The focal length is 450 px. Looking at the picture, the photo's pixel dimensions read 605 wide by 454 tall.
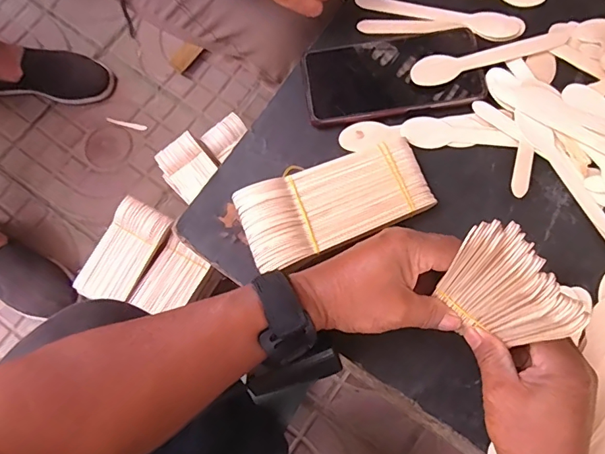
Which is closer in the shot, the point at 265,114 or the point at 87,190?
the point at 265,114

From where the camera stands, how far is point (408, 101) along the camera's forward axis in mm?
410

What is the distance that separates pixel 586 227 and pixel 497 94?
0.144m

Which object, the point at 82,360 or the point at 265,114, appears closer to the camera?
the point at 82,360

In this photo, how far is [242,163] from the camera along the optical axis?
420 mm

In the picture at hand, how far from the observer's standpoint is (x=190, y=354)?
10.84 inches

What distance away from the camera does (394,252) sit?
0.998 feet

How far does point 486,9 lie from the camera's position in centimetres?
43.9

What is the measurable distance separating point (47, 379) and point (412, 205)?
278mm

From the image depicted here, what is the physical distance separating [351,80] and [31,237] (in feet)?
2.582

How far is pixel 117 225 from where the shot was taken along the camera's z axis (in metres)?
0.721

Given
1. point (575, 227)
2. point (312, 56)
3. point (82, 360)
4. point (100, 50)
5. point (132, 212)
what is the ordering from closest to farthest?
point (82, 360)
point (575, 227)
point (312, 56)
point (132, 212)
point (100, 50)

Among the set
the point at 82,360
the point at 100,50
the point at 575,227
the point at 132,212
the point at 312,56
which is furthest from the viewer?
the point at 100,50

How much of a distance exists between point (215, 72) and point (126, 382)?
82.4 cm

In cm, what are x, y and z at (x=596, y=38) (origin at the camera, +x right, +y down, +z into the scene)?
(28.3, -18.0, 41.4)

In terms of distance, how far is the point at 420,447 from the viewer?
0.723 meters

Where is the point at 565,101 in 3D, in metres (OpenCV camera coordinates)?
(0.239, -0.113, 0.392)

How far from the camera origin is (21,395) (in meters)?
0.247

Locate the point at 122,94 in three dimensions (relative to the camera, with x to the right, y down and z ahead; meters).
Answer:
(-0.359, -0.268, 0.988)

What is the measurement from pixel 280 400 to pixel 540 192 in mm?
498

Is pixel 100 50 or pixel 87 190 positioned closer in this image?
pixel 87 190

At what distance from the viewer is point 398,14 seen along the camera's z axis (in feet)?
1.473

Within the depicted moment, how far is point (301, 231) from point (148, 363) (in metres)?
0.157
